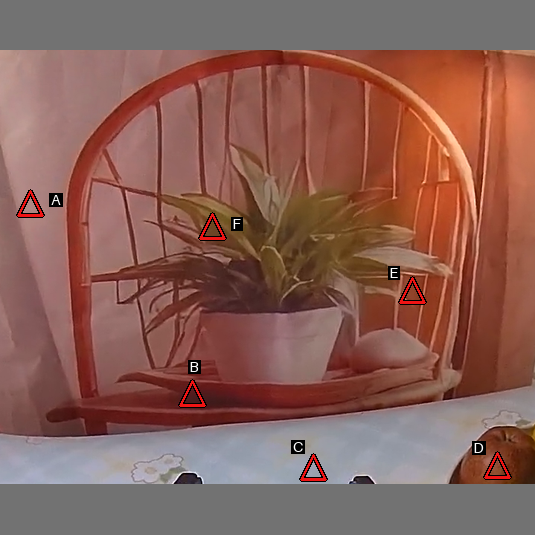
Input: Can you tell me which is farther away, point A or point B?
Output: Point B.
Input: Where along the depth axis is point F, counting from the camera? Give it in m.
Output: About 0.518m.
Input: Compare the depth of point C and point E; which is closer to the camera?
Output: Point C.
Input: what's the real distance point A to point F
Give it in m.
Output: About 0.174m.
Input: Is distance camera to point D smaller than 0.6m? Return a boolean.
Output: True
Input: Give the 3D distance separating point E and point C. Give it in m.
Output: About 0.225m.
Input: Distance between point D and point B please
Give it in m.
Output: About 0.344m.
